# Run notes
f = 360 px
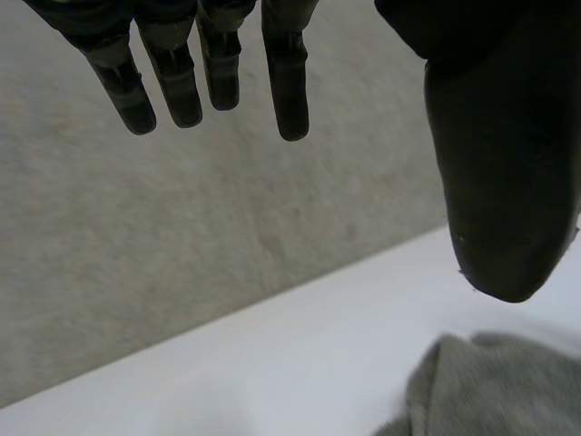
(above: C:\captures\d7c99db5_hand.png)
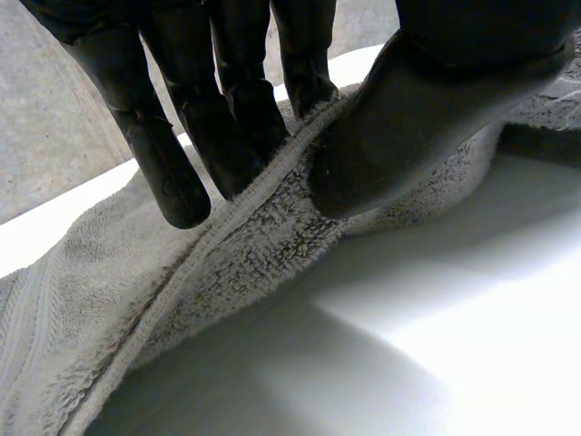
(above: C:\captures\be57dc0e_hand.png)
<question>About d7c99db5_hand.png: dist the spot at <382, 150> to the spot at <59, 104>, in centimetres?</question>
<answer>61.3 centimeters</answer>
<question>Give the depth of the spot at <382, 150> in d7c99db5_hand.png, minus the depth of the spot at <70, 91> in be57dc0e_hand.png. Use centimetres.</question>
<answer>23.0 centimeters</answer>
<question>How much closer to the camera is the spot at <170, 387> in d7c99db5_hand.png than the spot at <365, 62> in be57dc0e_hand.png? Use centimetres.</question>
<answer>25.1 centimeters</answer>
